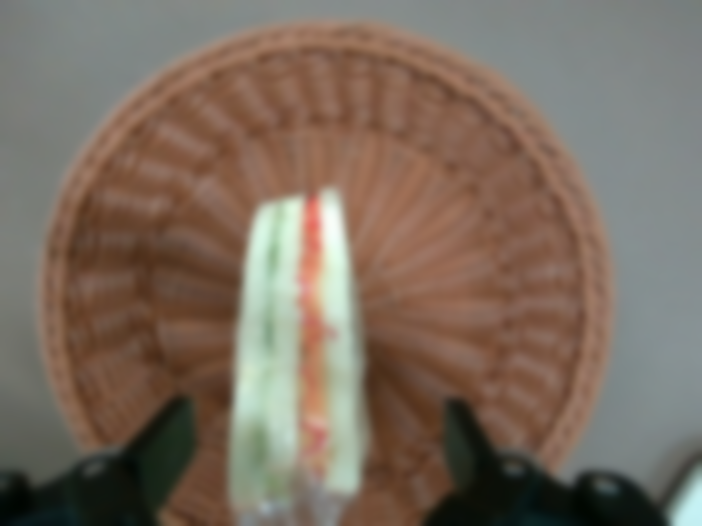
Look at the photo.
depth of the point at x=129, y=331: 249 millimeters.
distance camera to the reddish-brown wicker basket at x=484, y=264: 254 millimeters.
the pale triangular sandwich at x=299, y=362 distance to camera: 167 millimeters.
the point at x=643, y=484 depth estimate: 291 millimeters.
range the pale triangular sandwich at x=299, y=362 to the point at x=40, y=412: 221 millimeters.
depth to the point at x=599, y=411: 284 millimeters.
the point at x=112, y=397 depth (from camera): 235 millimeters.
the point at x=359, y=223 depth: 250 millimeters.
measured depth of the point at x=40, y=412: 276 millimeters.
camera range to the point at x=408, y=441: 267 millimeters.
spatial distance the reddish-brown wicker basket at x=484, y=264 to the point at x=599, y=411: 135 millimeters.
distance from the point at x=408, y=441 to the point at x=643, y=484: 171 millimeters.
